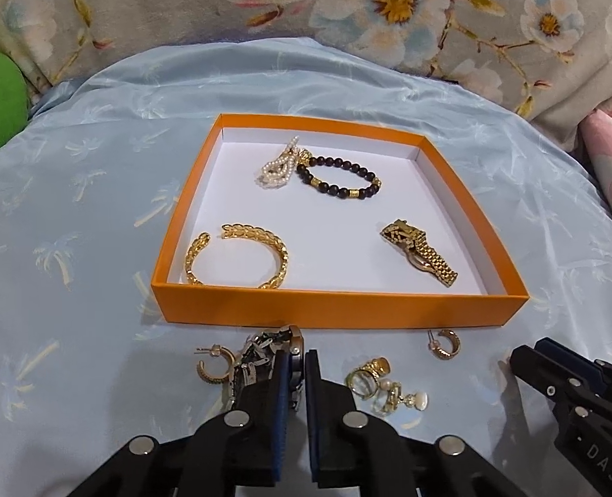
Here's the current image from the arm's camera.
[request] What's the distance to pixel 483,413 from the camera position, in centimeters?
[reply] 12.7
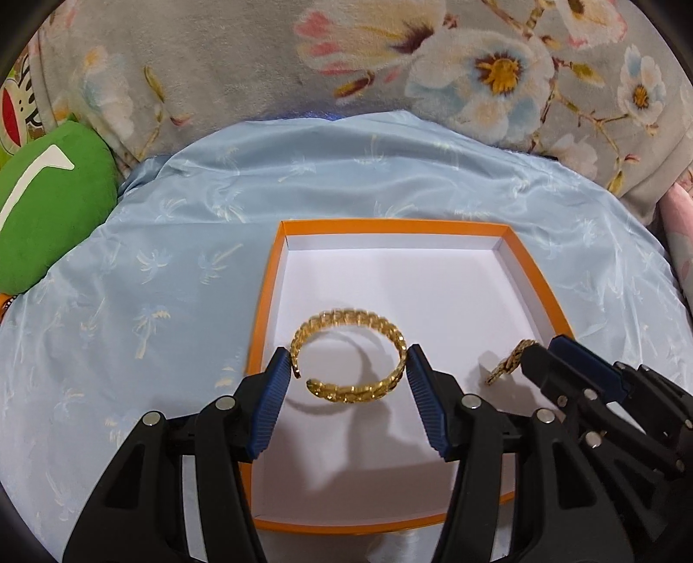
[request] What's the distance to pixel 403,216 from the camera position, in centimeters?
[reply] 26.0
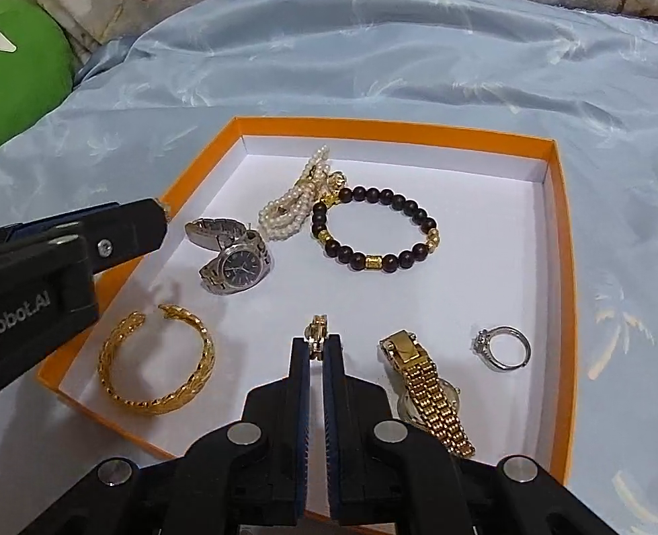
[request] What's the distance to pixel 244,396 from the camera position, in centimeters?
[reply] 16.8
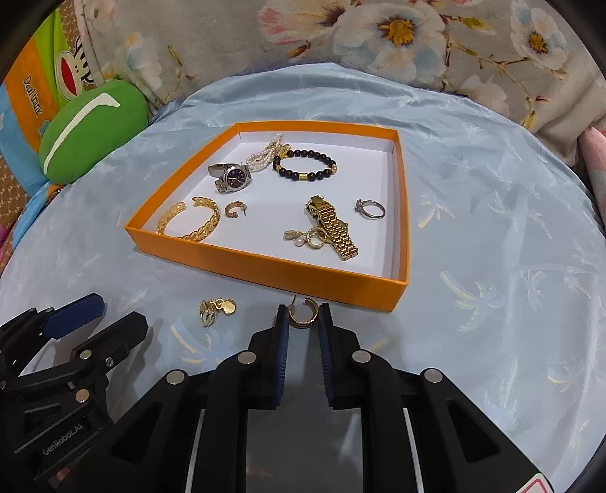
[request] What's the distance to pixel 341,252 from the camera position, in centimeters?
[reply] 15.5
